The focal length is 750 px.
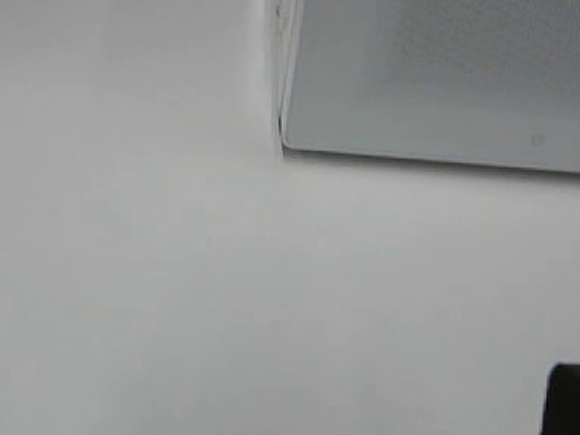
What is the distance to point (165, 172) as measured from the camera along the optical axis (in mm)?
510

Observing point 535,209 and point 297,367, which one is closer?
point 297,367

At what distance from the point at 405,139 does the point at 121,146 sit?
0.646 feet

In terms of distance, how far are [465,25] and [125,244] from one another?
0.796 ft

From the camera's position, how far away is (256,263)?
46.4 cm

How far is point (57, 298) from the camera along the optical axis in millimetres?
432

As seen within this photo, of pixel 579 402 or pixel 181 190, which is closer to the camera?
pixel 579 402

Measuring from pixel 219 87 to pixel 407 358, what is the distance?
26.3cm

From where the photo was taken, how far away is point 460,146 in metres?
0.517

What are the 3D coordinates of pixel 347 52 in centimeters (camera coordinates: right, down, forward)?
(3.5, -9.9, 45.6)

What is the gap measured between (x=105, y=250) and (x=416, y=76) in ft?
0.725

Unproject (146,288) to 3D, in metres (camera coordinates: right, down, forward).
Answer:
(-0.085, 0.042, 0.443)

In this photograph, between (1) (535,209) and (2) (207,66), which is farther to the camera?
(2) (207,66)

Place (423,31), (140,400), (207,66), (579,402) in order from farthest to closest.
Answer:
(207,66) > (423,31) > (140,400) > (579,402)

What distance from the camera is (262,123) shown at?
553 mm

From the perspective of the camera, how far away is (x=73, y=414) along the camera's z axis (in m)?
0.384

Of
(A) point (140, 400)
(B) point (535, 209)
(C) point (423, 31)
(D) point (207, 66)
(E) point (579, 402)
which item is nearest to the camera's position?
(E) point (579, 402)

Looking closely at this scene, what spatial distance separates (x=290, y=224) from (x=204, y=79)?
161 millimetres

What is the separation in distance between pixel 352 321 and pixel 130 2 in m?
0.364

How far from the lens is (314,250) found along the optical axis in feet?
1.559

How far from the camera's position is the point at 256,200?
0.501 metres

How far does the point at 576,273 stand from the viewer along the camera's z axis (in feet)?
1.580

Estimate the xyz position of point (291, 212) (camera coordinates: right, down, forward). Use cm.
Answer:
(0.1, -0.4, 49.6)
